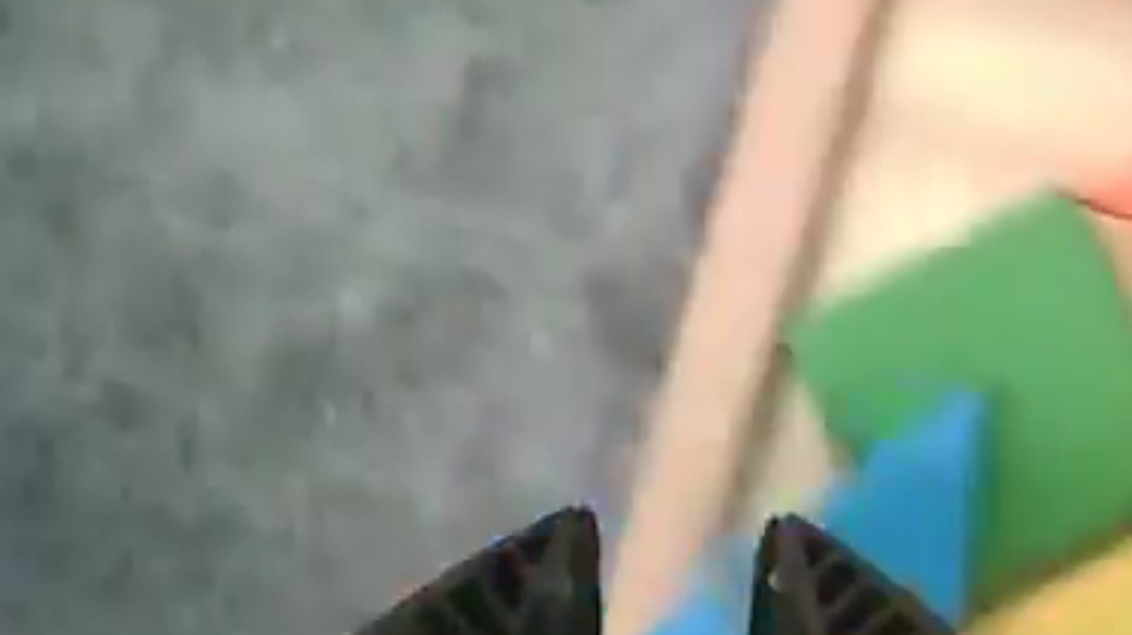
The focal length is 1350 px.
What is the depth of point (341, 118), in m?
0.17
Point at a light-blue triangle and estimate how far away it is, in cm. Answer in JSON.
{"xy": [904, 507], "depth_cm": 14.4}
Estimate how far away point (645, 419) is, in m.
0.17
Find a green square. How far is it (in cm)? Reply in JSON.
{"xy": [1019, 314], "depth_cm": 15.1}
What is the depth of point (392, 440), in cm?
17.0
